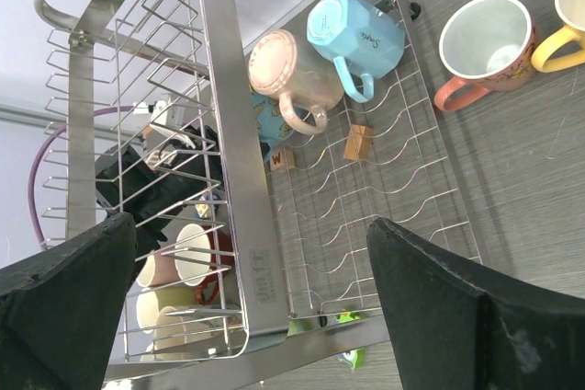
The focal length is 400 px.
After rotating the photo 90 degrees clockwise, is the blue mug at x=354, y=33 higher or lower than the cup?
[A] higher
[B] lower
[A]
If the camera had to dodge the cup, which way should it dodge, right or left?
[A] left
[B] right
[A]
